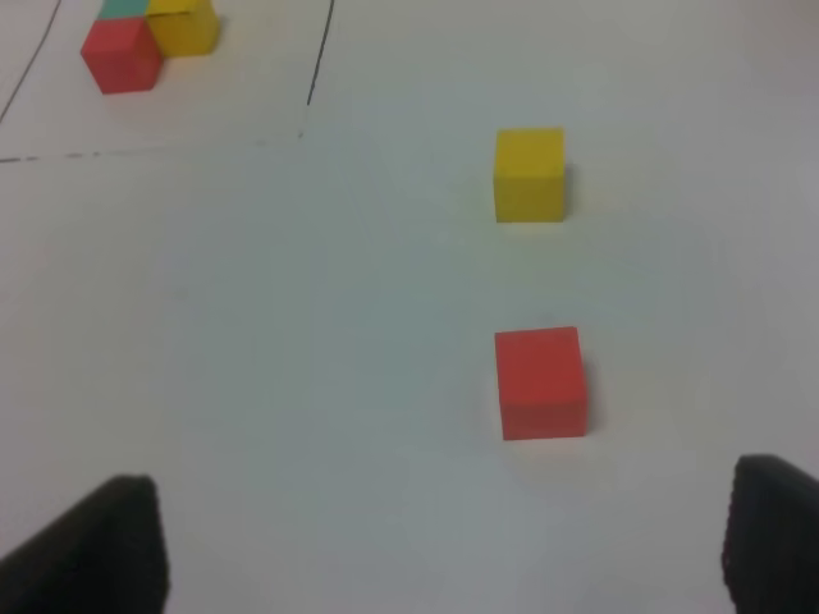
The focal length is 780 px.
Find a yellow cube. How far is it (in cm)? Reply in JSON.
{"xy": [531, 173], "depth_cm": 44.6}
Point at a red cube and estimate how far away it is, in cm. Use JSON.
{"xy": [540, 381], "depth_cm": 36.6}
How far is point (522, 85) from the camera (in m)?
0.56
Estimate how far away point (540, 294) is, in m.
0.45
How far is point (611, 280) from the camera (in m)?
0.45
